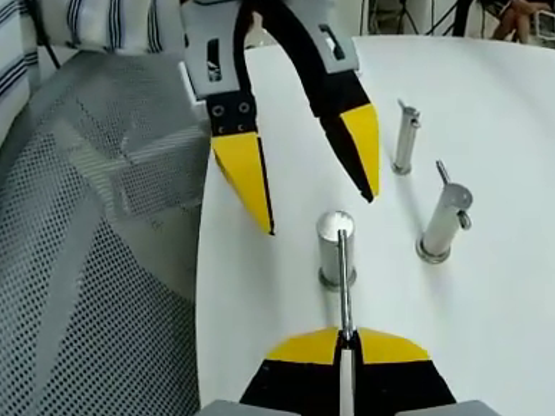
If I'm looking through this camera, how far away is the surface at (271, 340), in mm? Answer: 185 mm
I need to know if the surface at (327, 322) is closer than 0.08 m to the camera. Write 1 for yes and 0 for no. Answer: 0
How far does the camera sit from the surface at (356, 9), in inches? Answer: 62.9 in
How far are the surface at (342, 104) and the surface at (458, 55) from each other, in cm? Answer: 39.6 cm
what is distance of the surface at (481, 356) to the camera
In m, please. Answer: 0.147 m
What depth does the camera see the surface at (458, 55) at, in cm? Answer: 38.1 cm
